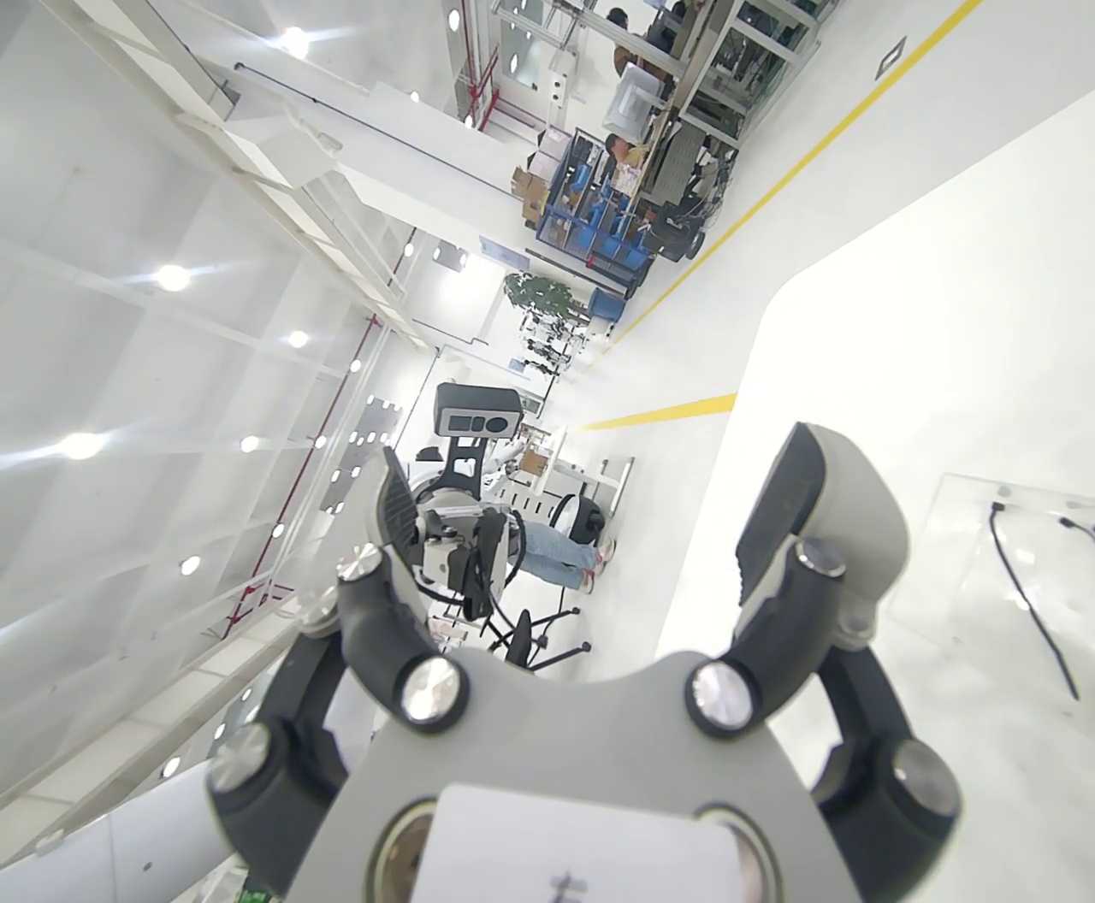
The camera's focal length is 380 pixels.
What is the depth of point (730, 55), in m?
3.154
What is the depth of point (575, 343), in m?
6.327
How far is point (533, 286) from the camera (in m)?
5.617
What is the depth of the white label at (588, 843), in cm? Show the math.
True size ≈ 3.4 cm
Opposite edges: (427, 843), (735, 843)
Size in pixels = 735 − 427 = 308 px
Distance from the camera = focal length × true size / size in pixels = 380 × 3.4 / 308 = 4.2 cm
